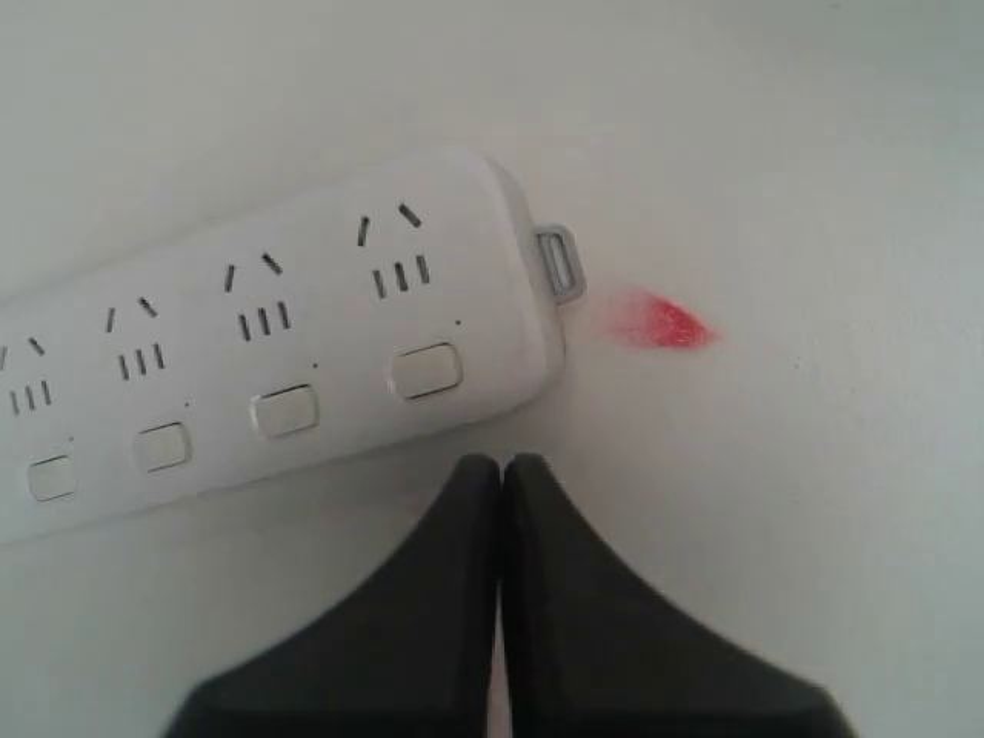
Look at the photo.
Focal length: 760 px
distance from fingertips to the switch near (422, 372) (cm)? 7.8 cm
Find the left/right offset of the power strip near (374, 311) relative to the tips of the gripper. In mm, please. Left by 31 mm
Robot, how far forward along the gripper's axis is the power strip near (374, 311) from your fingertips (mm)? 85 mm
